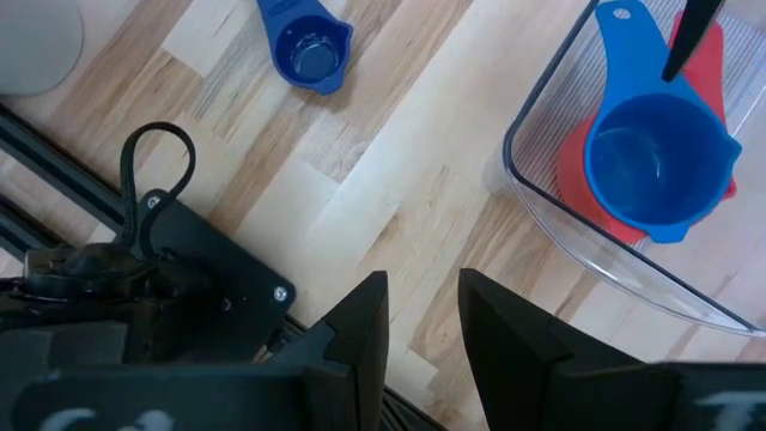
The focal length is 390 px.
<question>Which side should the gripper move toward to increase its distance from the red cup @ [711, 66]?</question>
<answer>left</answer>
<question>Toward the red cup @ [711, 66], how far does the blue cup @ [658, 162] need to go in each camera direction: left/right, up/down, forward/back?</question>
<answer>0.9 centimetres right, then 5.2 centimetres up, then 3.2 centimetres back</answer>
